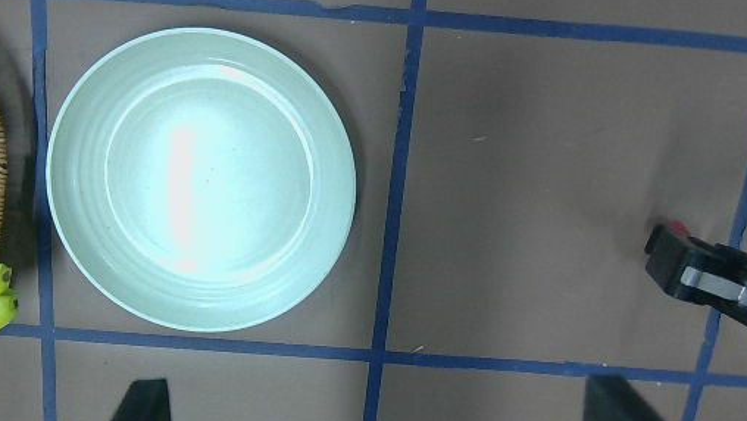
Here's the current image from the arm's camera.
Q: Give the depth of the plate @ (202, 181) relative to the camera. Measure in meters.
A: approximately 0.456m
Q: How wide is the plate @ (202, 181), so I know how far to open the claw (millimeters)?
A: approximately 196mm
